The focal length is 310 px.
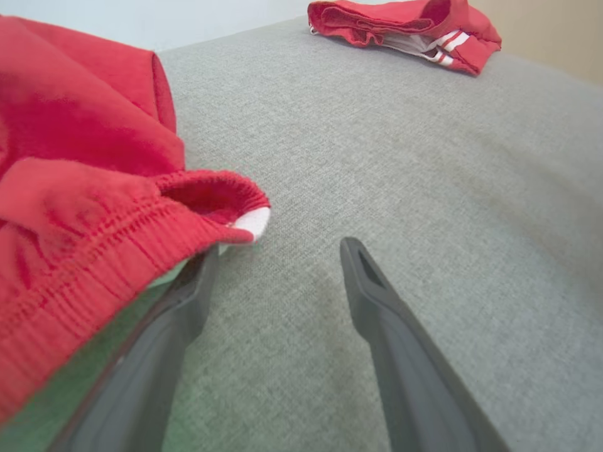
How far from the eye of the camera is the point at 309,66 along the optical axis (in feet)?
0.871

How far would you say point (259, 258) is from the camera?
4.95 inches

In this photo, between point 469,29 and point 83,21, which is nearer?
point 469,29

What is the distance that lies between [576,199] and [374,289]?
18.9cm

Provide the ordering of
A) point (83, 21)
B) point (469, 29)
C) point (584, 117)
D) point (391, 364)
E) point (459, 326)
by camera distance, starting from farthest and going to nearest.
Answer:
point (83, 21), point (469, 29), point (584, 117), point (459, 326), point (391, 364)

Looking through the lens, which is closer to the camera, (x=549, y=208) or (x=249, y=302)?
(x=249, y=302)

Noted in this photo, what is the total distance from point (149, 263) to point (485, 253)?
5.92 inches

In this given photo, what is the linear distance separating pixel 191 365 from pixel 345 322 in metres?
0.057

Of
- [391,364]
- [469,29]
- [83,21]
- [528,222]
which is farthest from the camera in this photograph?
[83,21]

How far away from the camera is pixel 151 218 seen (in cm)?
8.4

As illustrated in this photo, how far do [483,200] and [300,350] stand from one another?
139mm

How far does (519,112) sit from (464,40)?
10.5 centimetres

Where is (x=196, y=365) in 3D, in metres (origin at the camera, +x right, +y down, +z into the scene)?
(-0.035, 0.046, 0.096)

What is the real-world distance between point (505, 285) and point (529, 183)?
0.091 metres

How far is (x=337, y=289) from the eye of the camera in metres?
0.124

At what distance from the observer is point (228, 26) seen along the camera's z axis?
535 millimetres

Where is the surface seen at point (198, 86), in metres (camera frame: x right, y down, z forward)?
(-0.076, -0.103, 0.220)

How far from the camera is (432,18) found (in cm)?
28.7

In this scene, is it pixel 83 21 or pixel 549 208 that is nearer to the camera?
pixel 549 208

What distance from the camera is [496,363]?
0.120m

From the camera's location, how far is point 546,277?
0.496 ft

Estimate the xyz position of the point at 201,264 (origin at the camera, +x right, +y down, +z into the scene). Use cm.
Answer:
(-3.1, 1.2, 9.1)

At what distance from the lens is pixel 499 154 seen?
0.702 ft
